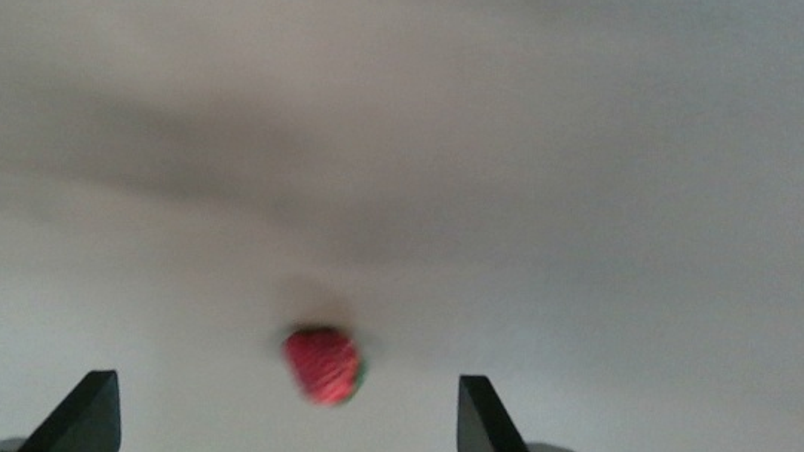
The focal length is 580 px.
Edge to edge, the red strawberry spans 3.1cm.
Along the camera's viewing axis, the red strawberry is 25.5cm out.
